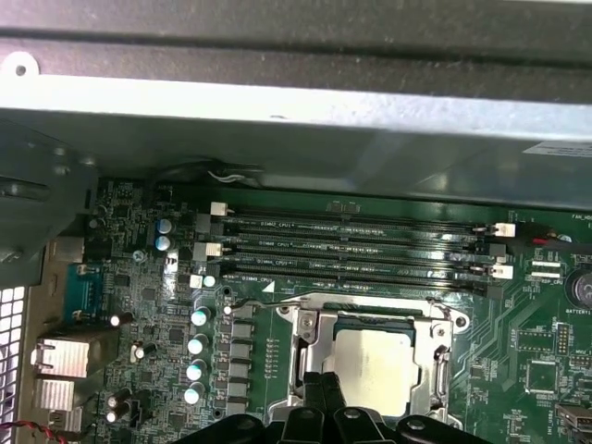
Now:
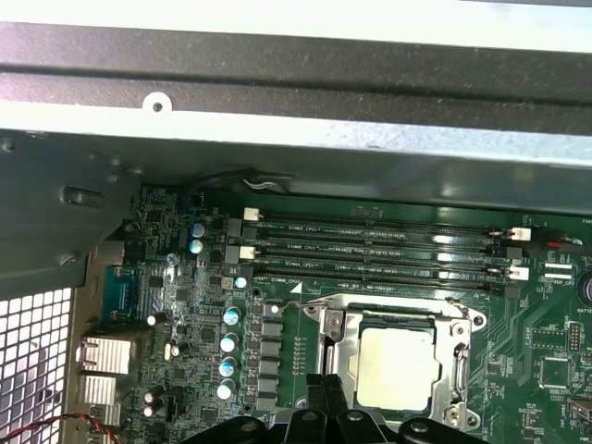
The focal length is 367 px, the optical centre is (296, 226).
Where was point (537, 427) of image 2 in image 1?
[523, 435]
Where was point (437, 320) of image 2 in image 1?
[416, 321]
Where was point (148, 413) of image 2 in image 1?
[111, 419]
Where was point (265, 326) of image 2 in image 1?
[235, 326]
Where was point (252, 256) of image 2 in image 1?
[219, 253]
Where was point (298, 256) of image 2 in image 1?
[270, 253]
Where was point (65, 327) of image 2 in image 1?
[17, 329]
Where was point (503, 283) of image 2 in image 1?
[487, 282]
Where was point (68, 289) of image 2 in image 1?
[21, 288]
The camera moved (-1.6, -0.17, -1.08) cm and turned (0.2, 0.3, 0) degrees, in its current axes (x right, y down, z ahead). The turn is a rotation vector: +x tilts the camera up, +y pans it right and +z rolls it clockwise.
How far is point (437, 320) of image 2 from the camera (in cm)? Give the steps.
Match in image 1: (416, 321)
Lens distortion: small
With the camera's turn undone = (416, 321) rotated by (-0.2, -0.3, 0) degrees = (414, 322)
Parallax in x = 414 - 437 = -23 px
Pixels from centre = 414 - 296 = 118 px
Depth = (focal length * move right - pixels from centre * move ahead) / parallax = (367 * (-1.6) - 118 * (-1.08)) / (-23) = (-587.2 - (-127.44)) / (-23) = -459.76 / (-23) = 20.0 cm
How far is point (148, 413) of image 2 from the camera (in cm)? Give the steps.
Match in image 1: (111, 419)
Lens distortion: small
With the camera's turn undone = (111, 419) rotated by (-0.2, -0.3, 0) degrees = (108, 421)
Parallax in x = 108 - 148 = -40 px
Pixels from centre = 108 - 296 = -188 px
Depth = (focal length * move right - pixels from centre * move ahead) / parallax = (367 * (-1.6) - (-188) * (-1.08)) / (-40) = (-587.2 - 203.04) / (-40) = -790.24 / (-40) = 19.8 cm
